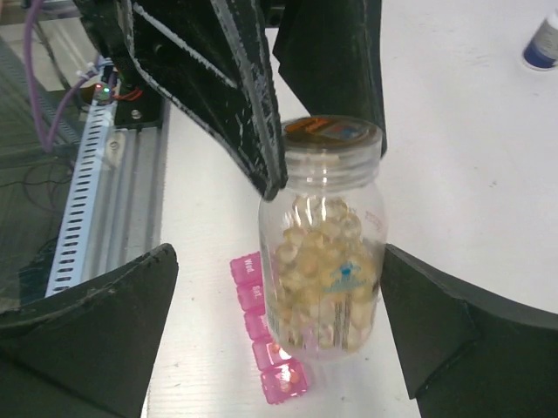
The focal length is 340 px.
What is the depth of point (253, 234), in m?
0.396
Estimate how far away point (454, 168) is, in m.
0.425
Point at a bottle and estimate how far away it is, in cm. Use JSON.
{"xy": [323, 228], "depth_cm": 12.1}
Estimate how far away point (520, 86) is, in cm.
48.8
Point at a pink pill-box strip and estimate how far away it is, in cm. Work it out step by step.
Pixel: (283, 378)
Edges: (245, 256), (288, 398)
Apparent size = √((288 − 245)² + (398 − 256)²) = 148 px
Real size ≈ 13.9 cm
Depth = focal length × real size ÷ apparent size = 340 × 13.9 ÷ 148 = 31.9 cm
